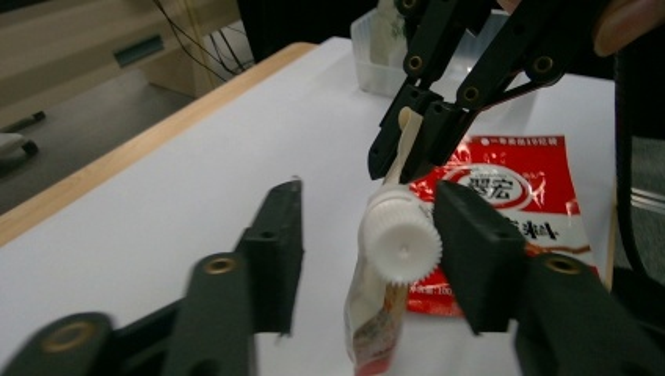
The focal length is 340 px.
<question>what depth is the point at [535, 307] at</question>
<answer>About 0.061 metres</answer>
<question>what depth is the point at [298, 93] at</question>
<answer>About 0.529 metres</answer>
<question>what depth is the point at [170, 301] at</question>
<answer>About 0.284 metres</answer>
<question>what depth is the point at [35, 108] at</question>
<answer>About 1.155 metres</answer>
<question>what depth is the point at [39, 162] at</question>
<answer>About 1.473 metres</answer>
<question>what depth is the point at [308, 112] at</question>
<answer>About 0.486 metres</answer>
